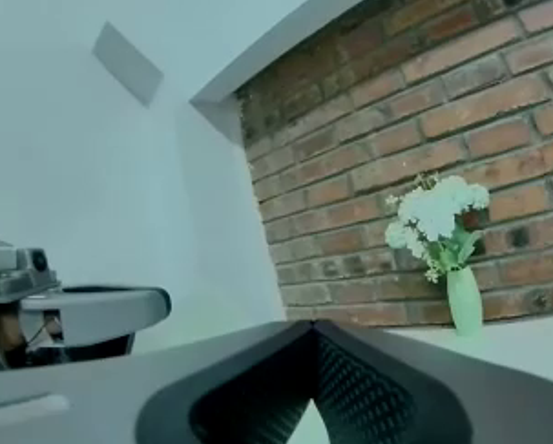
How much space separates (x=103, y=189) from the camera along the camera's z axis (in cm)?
65.3

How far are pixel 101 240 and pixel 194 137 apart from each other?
1.138 ft

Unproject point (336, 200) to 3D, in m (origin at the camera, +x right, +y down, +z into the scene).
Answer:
(0.134, -0.048, 0.598)

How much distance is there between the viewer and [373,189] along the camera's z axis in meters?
0.534

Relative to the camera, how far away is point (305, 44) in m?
0.587

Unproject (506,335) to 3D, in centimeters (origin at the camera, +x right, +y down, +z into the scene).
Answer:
(37.1, 20.2, 35.1)

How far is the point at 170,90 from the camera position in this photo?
2.203 feet

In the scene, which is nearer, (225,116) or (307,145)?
(307,145)

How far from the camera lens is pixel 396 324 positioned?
1.768 ft

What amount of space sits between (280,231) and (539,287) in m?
0.587

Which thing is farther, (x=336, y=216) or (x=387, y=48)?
(x=336, y=216)

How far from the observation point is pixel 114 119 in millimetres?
689

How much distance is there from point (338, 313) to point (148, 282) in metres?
0.478

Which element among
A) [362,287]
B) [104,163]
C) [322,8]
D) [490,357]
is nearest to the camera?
[490,357]

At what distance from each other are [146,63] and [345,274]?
0.743m

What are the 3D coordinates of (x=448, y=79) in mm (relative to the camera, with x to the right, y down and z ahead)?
(306, -254, 392)

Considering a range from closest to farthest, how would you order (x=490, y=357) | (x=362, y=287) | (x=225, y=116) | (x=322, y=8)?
1. (x=490, y=357)
2. (x=322, y=8)
3. (x=362, y=287)
4. (x=225, y=116)

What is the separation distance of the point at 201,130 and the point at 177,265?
35.8cm

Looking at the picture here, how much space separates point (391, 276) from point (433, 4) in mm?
557

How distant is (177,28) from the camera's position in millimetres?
676

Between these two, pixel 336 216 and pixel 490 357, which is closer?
pixel 490 357

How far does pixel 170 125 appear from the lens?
673 mm

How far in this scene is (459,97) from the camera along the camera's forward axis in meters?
0.387
